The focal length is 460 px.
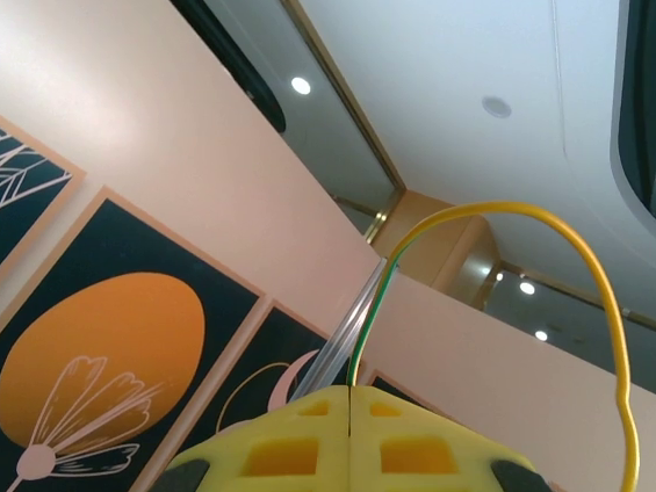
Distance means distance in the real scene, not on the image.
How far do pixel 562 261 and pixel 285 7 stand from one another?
239.3cm

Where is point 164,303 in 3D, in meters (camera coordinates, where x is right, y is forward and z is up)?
(-0.220, 0.624, -0.077)

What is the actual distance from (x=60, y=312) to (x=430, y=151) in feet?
8.299

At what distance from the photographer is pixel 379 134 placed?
296.5cm

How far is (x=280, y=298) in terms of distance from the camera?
0.796 metres

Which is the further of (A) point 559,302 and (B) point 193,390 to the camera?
(A) point 559,302

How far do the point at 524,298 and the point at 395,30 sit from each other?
101.39 inches

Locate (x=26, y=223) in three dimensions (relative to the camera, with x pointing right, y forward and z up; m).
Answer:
(-0.302, 0.466, 0.023)

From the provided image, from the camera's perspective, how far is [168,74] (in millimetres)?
518

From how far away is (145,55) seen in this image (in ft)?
1.612

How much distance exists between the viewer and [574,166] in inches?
83.78

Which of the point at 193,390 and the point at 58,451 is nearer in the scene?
the point at 58,451

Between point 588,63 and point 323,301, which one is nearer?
point 323,301

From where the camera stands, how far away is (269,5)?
7.539 ft

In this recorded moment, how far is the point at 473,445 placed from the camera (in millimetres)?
68

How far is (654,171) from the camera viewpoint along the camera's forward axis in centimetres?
213.1

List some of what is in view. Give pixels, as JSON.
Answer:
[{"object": "green strand", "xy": [376, 302]}, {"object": "yellow cable", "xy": [606, 297]}]

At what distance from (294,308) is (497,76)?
60.86 inches
